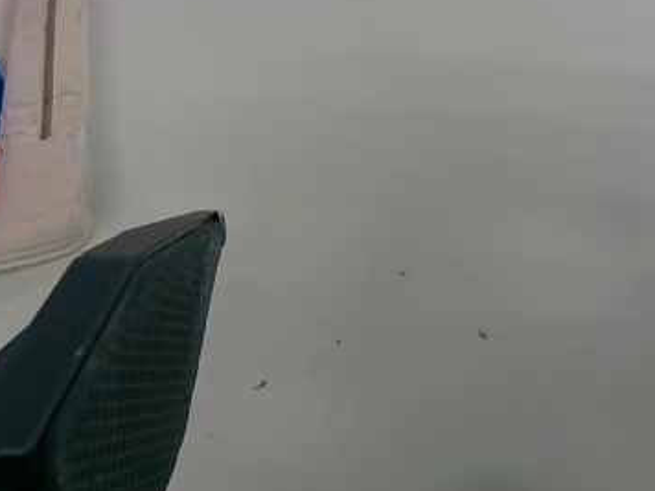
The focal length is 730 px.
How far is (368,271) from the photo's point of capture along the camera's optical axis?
14.6cm

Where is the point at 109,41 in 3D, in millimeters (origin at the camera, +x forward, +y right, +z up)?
(213, -62, 59)

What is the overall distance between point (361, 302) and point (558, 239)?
4.4 cm

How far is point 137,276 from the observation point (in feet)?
0.251

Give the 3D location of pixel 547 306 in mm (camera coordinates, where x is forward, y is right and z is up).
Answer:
(137, 42, -12)

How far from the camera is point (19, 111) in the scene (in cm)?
18.4

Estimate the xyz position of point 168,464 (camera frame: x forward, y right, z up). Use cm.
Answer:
(8.7, -1.8, -2.5)

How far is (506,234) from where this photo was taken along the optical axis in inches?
5.93

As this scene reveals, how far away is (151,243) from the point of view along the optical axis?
85mm

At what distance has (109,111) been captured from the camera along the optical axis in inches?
7.44

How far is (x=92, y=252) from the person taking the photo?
0.268 feet

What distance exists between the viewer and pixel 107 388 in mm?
69

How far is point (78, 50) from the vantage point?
0.207 metres
